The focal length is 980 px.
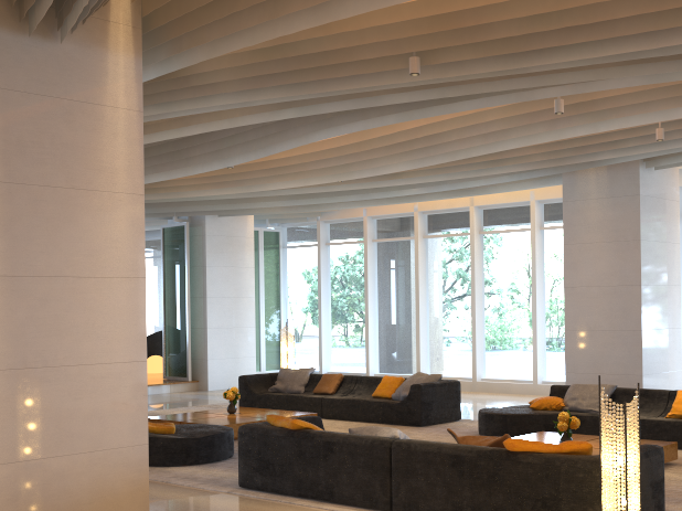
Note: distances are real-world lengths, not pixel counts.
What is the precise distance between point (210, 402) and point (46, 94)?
11.0 m

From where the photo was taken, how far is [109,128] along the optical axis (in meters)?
7.40

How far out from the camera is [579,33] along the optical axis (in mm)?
7275

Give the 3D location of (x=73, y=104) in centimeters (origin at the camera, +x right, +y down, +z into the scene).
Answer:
(-188, -106, 721)

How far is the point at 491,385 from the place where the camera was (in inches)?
705

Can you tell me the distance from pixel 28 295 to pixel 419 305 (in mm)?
12881

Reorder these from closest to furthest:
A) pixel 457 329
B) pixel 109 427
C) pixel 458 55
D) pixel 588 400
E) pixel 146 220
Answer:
pixel 109 427 < pixel 458 55 < pixel 588 400 < pixel 457 329 < pixel 146 220

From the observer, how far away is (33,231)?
694 centimetres

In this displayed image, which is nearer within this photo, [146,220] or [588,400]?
[588,400]

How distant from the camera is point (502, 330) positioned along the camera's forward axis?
18.0 metres

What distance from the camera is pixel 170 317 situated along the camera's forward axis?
2050cm

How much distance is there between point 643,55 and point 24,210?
4.63 meters

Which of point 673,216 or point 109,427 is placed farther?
point 673,216

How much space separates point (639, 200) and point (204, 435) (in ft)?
22.3

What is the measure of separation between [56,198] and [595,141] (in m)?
7.44

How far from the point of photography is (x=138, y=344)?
747 centimetres

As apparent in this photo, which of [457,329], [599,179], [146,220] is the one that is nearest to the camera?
[599,179]

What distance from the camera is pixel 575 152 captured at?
12711 millimetres

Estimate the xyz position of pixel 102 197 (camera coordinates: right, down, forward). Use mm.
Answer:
(-1718, -417, 7325)

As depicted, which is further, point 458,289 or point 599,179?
point 458,289

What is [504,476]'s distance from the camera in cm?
678

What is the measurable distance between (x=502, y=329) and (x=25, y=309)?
12.3 metres

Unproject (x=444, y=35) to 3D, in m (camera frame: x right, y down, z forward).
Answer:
(0.82, -1.73, 7.76)
